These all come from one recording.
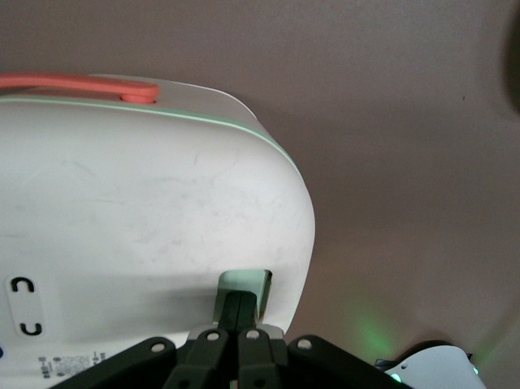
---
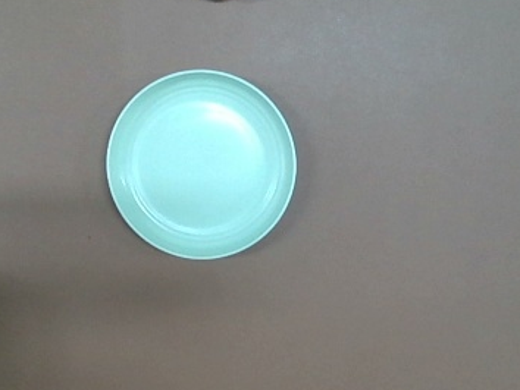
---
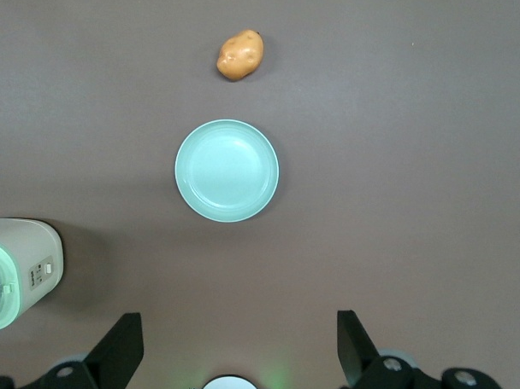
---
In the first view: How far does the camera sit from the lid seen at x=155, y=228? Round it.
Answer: From where the picture was taken, the lid seen at x=155, y=228 is about 13 centimetres away.
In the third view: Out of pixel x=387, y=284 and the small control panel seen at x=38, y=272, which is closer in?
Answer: In the depth comparison of pixel x=387, y=284 and the small control panel seen at x=38, y=272, the closer one is the small control panel seen at x=38, y=272.
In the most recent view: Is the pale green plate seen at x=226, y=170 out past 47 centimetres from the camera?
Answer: Yes
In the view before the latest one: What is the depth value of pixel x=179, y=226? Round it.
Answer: Along the camera's viewing axis, pixel x=179, y=226 is 62 centimetres out.
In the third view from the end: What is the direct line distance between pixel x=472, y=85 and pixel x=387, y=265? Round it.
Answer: Pixel x=387, y=265 lies at a distance from pixel x=472, y=85 of about 23 centimetres.
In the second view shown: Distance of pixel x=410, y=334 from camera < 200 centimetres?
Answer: Yes
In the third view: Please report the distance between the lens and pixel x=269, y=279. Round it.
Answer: The camera is separated from pixel x=269, y=279 by 70 centimetres.
